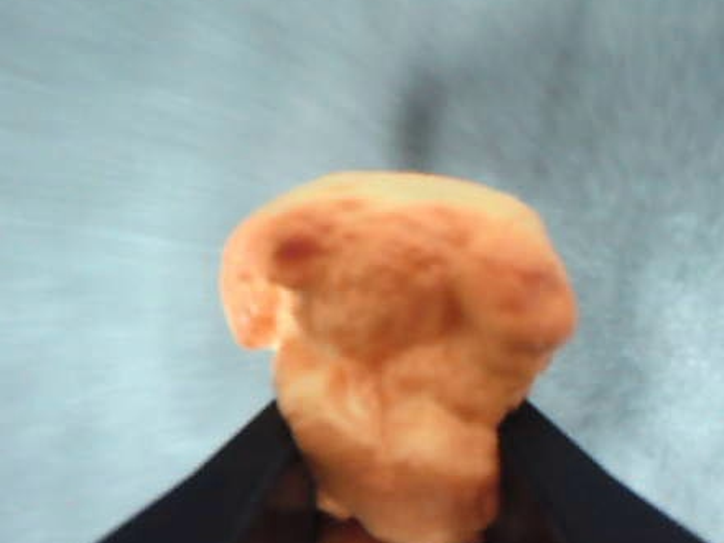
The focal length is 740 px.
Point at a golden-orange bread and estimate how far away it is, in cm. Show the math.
Position in the image: (408, 298)
Edge pixels: (284, 414), (565, 275)
Size in the image = √((565 − 284)² + (414 − 275)²) = 313 px
Physical size ≈ 3.9 cm
Depth = focal length × physical size / size in the image = 740 × 3.9 / 313 = 9.2 cm
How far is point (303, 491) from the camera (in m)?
0.10
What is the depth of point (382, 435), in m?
0.09
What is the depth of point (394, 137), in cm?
16.3
